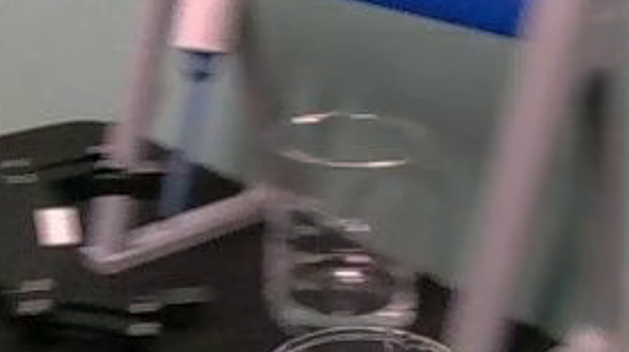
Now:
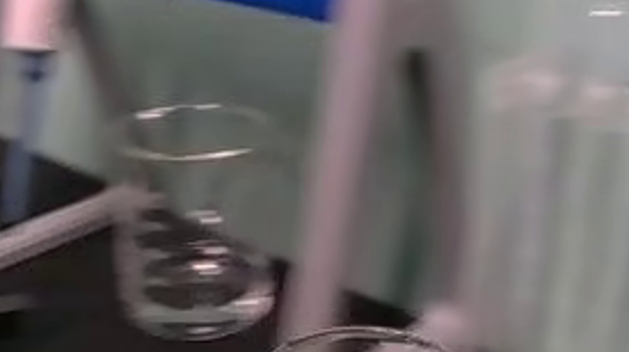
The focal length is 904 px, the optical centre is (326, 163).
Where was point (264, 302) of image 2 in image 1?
[407, 315]
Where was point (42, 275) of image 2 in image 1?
[187, 271]
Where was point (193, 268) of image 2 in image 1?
[335, 275]
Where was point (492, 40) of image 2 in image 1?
out of view
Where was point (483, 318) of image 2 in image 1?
out of view
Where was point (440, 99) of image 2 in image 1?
[616, 121]
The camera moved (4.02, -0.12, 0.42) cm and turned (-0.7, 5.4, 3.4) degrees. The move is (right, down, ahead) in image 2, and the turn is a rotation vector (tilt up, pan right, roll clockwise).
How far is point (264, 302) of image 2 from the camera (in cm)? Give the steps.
Same point in image 1: (407, 315)
Lens distortion: small
With the camera's turn undone = (407, 315) rotated by (0.7, -5.4, -3.4) degrees = (330, 301)
Disparity in x = 330 - 264 = 66 px
Pixels from centre = 330 - 326 = 4 px
Depth = (focal length × move right - pixels from centre × move ahead) / disparity = (904 × 4.02 - 4 × 0.42) / 66 = (3634.08 - 1.68) / 66 = 3632.4 / 66 = 55.0 cm
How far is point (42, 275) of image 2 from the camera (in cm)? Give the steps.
Same point in image 1: (187, 271)
Lens distortion: small
With the camera's turn undone = (187, 271) rotated by (0.7, -5.4, -3.4) degrees = (105, 272)
Disparity in x = 105 - 42 = 63 px
Pixels from centre = 105 - 326 = -221 px
Depth = (focal length × move right - pixels from centre × move ahead) / disparity = (904 × 4.02 - (-221) × 0.42) / 63 = (3634.08 - (-92.82)) / 63 = 3726.9 / 63 = 59.2 cm
